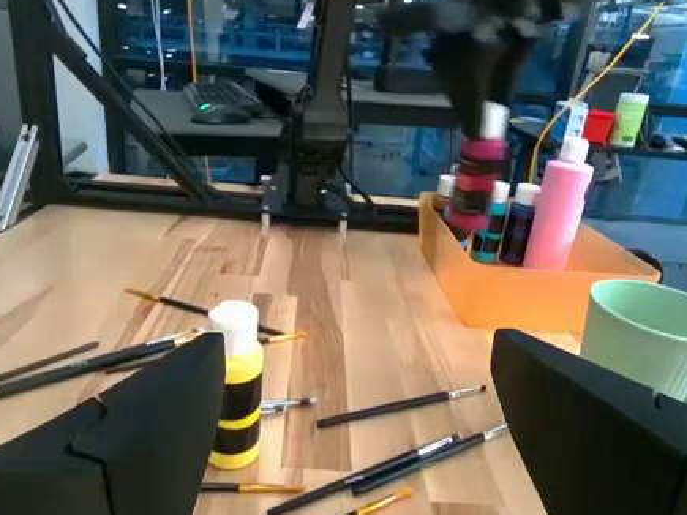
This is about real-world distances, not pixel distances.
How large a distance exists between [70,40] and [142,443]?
71.8 centimetres

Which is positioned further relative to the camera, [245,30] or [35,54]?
[245,30]

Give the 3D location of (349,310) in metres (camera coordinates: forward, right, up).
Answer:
(0.505, 0.006, -0.052)

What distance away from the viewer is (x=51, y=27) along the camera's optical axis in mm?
617

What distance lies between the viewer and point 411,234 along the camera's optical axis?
0.734 metres

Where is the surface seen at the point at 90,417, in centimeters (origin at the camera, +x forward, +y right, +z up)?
(6.5, -3.3, -2.1)

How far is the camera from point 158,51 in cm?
318.5

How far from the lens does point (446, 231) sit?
56.2 centimetres

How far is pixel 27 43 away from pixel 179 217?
0.283 metres

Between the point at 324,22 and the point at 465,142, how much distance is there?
0.292 m

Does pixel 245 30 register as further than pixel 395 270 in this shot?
Yes

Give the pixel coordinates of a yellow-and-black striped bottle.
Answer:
(234, 386)

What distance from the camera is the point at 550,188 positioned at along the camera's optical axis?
23.41 inches

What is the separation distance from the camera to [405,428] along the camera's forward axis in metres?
0.354

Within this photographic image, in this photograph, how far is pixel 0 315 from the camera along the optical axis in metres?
0.427

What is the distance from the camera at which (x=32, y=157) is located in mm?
655

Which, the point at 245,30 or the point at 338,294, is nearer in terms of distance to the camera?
the point at 338,294

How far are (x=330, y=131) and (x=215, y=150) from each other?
0.440m
